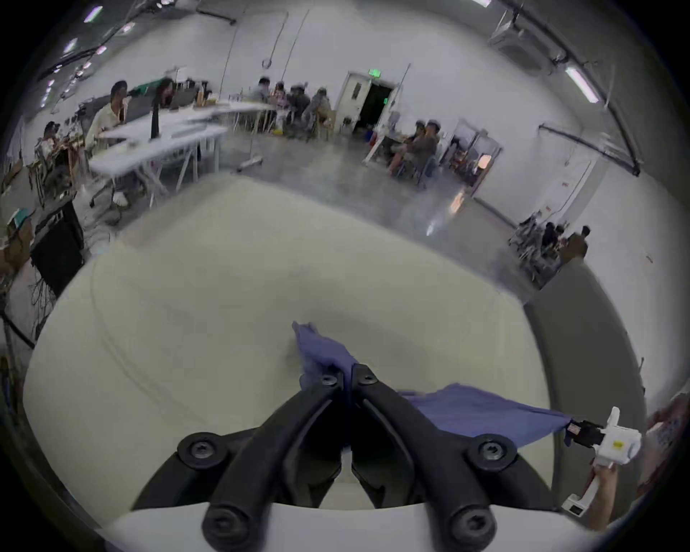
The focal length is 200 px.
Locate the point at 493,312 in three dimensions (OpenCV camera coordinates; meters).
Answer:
(0.703, 0.168, 0.796)

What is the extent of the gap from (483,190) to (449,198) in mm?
2665

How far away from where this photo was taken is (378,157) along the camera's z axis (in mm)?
3645

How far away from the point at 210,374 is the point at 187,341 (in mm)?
95

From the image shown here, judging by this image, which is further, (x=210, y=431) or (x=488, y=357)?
(x=488, y=357)

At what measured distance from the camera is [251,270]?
0.538 m

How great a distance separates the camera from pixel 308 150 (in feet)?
10.352

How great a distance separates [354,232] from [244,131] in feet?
14.186

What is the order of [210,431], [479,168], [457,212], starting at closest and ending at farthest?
[210,431] < [457,212] < [479,168]

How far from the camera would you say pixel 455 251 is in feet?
7.707

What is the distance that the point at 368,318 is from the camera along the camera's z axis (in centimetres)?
55.9

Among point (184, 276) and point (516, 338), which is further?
point (516, 338)

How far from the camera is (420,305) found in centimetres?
66.2

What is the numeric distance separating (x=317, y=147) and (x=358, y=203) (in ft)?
7.403

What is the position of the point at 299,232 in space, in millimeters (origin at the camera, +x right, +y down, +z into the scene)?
(-166, -159, 718)

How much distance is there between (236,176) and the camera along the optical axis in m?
0.874

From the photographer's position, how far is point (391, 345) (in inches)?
20.48

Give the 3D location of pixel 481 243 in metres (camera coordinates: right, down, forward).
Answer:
(2.356, -0.576, 3.019)

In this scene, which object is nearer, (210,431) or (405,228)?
(210,431)

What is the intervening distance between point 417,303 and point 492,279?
237.3 cm

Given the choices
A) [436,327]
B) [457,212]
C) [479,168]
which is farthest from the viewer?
[479,168]

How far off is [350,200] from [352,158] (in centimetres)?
207.2

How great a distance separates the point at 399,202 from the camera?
8.993ft
